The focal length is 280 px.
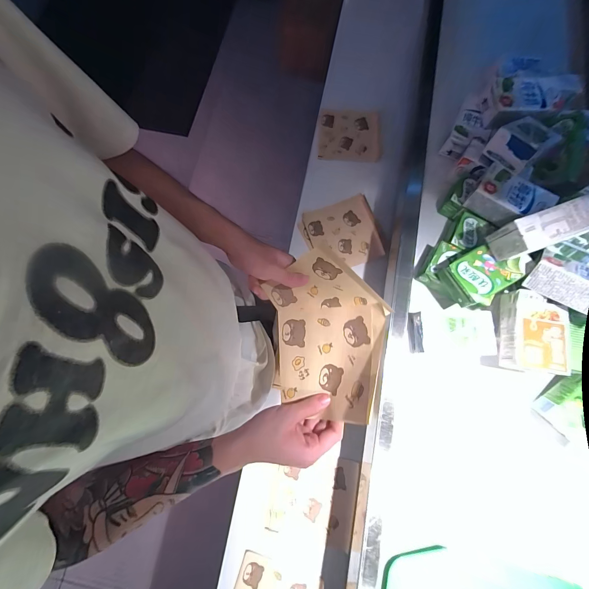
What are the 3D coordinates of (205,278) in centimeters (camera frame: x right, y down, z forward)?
(-10.5, -1.9, 33.4)

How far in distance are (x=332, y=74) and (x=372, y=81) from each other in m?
0.172

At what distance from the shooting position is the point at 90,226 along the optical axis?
0.658 ft

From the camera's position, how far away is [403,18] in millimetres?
896

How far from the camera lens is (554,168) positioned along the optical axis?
0.464 m

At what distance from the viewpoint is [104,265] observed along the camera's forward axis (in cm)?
20.9

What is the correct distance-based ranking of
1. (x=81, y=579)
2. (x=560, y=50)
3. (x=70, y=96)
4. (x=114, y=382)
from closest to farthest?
(x=114, y=382) → (x=70, y=96) → (x=560, y=50) → (x=81, y=579)

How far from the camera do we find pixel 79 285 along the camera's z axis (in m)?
0.187

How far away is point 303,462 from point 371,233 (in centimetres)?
47.0

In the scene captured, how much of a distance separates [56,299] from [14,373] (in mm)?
44

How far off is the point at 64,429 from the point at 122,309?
86 millimetres

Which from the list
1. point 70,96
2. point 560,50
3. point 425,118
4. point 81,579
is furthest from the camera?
point 81,579

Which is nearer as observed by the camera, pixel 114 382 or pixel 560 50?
pixel 114 382

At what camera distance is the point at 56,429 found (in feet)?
0.564

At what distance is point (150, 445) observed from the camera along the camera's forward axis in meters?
0.315

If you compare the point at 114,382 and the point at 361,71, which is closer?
the point at 114,382

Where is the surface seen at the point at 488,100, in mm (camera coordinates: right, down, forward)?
(341, -340, 498)

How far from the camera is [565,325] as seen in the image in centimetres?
38.1

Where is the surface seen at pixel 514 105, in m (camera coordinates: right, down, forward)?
(0.363, -0.311, 0.467)

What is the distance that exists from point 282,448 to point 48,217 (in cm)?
29.5

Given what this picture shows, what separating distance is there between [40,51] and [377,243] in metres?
0.554

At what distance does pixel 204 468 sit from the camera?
30.4 centimetres
